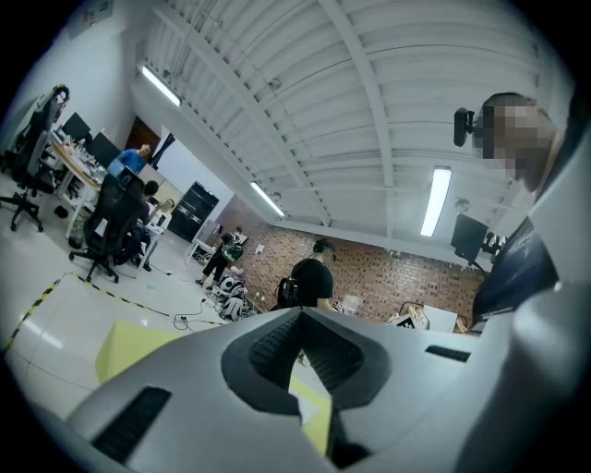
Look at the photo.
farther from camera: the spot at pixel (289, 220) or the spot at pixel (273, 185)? the spot at pixel (289, 220)
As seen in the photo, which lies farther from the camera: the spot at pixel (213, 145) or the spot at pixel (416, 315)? the spot at pixel (213, 145)
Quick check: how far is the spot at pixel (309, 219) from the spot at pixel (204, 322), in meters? 3.34 metres
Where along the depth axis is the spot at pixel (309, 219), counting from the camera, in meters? 3.92 metres
